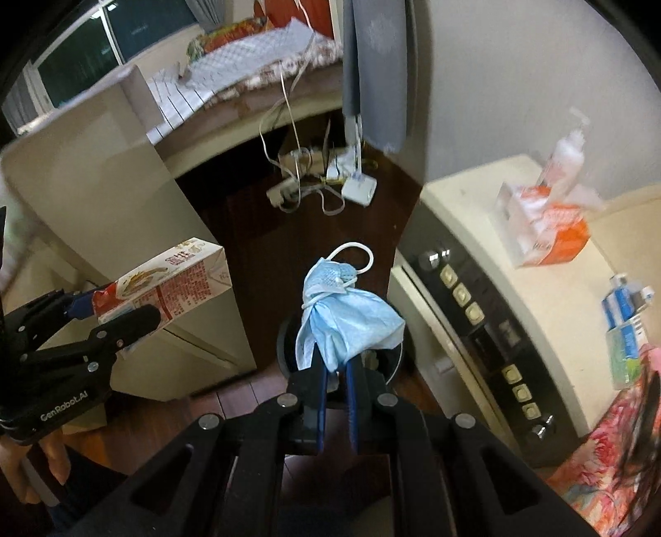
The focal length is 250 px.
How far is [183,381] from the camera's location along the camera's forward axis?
0.513 metres

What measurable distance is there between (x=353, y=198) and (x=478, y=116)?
558 mm

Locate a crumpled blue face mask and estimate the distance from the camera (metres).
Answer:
(343, 313), 0.120 metres

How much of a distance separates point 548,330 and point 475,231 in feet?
0.529

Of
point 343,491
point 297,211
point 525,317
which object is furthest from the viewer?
point 297,211

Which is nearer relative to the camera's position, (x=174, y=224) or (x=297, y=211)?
(x=174, y=224)

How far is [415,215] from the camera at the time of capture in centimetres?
37.3

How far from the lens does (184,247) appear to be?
0.180 m

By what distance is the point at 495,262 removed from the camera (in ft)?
0.873

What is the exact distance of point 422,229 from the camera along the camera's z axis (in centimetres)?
37.1

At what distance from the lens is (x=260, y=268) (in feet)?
2.826

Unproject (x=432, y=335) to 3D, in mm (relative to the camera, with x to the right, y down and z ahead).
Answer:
(171, 90, 408)

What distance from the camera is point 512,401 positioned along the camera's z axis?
27.2cm

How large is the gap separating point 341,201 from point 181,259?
0.863 metres

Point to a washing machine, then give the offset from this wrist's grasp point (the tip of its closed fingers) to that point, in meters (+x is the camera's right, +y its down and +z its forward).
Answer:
(487,313), offset (0.207, 0.004, 0.166)

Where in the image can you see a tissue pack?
(545, 226)

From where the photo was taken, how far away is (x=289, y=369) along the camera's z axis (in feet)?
1.488

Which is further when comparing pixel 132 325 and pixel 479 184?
pixel 479 184

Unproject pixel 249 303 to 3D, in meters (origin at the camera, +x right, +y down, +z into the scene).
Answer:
(-0.275, 0.066, 0.801)

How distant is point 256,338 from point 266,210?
0.533 meters
